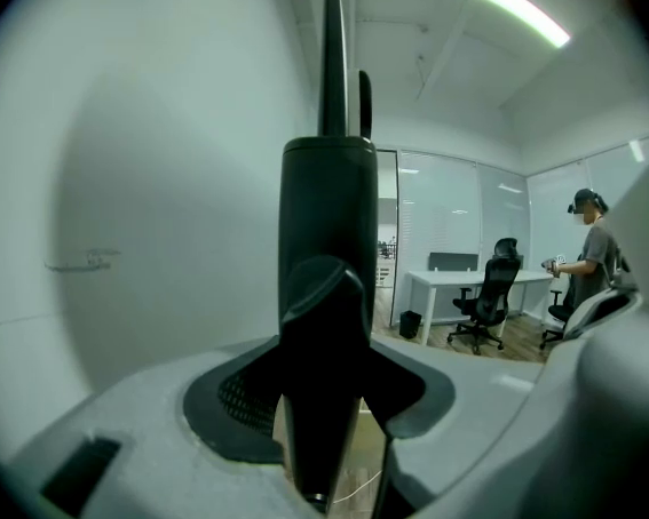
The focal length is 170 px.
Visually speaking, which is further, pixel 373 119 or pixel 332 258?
pixel 373 119

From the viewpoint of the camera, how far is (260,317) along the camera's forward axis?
2.755 feet

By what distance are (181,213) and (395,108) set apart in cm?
290.3

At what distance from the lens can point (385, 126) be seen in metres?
1.925

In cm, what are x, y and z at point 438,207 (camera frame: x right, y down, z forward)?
(150.8, -67.7, 198.5)

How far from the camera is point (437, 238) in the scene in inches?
79.69

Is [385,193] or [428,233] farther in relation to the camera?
[385,193]

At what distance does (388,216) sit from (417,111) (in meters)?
1.685

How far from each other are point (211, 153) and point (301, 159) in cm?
59.2

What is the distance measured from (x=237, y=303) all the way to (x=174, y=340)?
0.987 feet

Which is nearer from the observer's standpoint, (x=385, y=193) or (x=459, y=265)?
(x=459, y=265)

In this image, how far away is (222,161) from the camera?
505 mm

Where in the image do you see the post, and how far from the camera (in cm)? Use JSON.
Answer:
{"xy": [330, 228], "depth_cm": 7.7}

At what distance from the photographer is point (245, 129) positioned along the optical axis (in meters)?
0.597

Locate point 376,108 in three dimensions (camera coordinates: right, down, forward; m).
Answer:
(0.739, -2.136, 1.904)

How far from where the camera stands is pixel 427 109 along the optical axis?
1.838m

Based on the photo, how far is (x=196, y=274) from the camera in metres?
0.447

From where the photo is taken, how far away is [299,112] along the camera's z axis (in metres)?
1.195

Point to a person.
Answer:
(594, 255)
